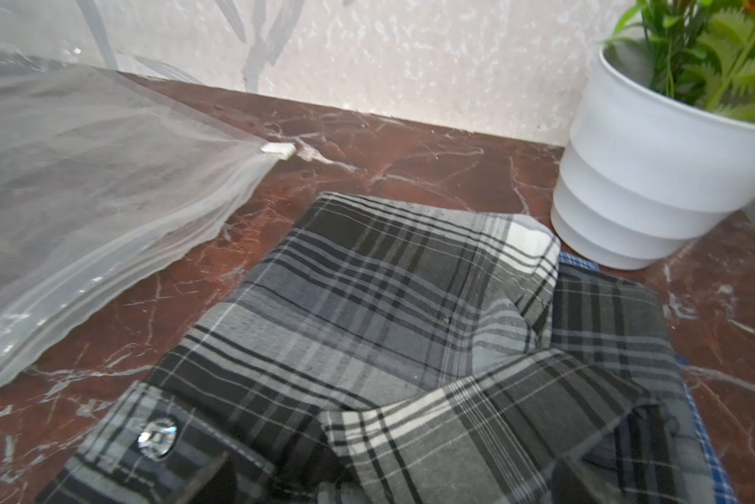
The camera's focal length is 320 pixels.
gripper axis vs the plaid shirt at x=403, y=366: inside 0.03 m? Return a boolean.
true
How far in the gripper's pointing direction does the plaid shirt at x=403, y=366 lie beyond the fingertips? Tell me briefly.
0.056 m forward.
